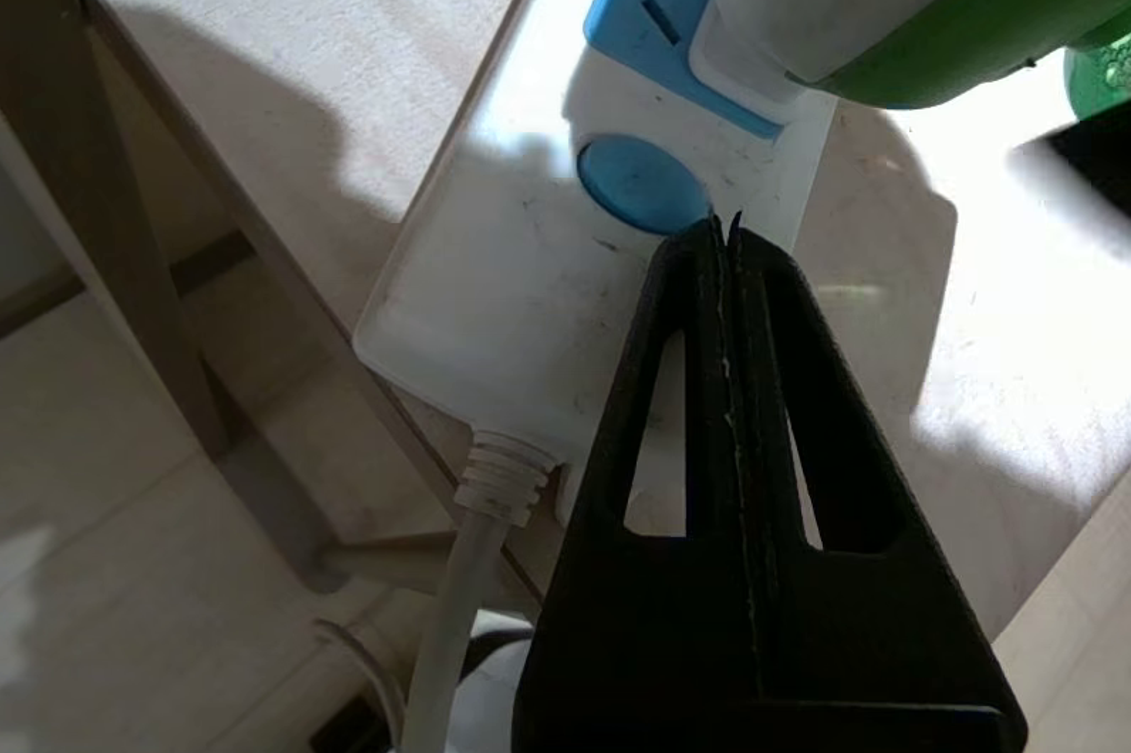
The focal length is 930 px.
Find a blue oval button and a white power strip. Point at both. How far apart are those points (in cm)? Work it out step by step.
Blue oval button: at (645, 189), depth ≈ 13.8 cm
White power strip: at (495, 324), depth ≈ 13.0 cm
Difference in the image plane ≈ 2.9 cm
Depth difference = 13.8 − 13.0 = 0.8 cm
Distance = √(difference in the image plane² + depth difference²) = √(2.9² + 0.8²) = 3.0 cm
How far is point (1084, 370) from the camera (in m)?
0.22
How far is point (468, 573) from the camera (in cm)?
12.5
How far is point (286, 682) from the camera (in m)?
0.80
